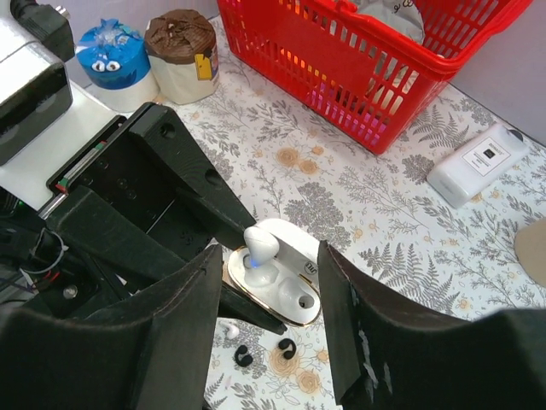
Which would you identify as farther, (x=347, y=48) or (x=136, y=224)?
(x=347, y=48)

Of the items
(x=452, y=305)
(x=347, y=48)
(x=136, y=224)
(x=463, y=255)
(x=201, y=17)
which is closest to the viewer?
(x=136, y=224)

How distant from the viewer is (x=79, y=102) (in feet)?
0.51

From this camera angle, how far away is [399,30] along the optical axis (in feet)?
1.78

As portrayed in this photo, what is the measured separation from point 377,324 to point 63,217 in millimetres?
128

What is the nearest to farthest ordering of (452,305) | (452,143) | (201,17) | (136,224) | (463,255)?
1. (136,224)
2. (452,305)
3. (463,255)
4. (201,17)
5. (452,143)

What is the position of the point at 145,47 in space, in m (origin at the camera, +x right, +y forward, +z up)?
(-0.214, 0.555, 0.269)

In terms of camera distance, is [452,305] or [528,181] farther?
[528,181]

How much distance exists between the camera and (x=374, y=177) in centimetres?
57.8

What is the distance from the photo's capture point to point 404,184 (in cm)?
57.5

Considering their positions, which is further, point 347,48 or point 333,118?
point 333,118

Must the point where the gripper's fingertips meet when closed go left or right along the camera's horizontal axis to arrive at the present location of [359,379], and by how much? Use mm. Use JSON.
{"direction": "right", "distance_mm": 22}

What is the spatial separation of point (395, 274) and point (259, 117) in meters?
0.36

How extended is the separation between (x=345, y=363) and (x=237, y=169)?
0.51m

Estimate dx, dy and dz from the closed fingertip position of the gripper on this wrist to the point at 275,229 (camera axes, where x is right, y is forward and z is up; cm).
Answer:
(0.3, 1.3, 0.9)

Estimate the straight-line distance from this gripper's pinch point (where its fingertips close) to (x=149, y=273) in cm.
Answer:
5.8

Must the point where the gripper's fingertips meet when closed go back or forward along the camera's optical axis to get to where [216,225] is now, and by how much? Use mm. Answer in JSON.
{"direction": "forward", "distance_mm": 45}

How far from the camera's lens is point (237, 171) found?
57.8 centimetres

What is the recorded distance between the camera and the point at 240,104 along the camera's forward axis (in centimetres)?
63.9

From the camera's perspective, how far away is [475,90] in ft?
2.15

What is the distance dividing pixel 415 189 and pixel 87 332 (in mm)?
592

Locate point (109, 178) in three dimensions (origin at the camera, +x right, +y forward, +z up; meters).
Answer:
(-0.078, 0.159, 0.015)

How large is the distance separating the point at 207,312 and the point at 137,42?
0.58 metres

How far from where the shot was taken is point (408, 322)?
0.07 metres

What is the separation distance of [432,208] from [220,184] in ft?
1.56

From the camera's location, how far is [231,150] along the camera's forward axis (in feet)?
1.95

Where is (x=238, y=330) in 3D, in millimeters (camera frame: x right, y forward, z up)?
(-48, 464, -168)
